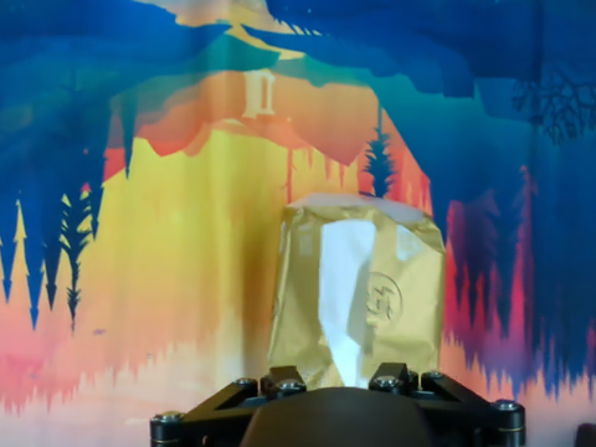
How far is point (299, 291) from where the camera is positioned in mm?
324

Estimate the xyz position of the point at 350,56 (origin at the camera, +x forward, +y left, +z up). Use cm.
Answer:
(35.9, -3.4, 10.7)

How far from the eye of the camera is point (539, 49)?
0.355m

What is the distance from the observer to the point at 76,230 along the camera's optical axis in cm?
36.6

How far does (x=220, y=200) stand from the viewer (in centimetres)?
36.0

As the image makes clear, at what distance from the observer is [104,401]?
1.215ft

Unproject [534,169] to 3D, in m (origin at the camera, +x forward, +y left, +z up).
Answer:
(0.357, -0.154, 0.035)

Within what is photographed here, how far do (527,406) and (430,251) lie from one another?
0.139m

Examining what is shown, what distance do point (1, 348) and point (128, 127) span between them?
16.2 centimetres

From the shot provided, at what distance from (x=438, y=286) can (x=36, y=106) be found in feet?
0.883

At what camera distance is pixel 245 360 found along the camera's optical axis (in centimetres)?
36.4

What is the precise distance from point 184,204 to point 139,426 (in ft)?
0.481

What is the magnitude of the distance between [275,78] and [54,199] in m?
0.158

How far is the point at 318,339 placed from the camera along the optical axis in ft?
1.053

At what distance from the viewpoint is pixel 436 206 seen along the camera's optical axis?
1.182 feet

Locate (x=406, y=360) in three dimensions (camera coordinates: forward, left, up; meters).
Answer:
(0.315, -0.062, -0.078)

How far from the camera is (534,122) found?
0.357 m

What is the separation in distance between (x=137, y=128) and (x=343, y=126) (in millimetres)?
129
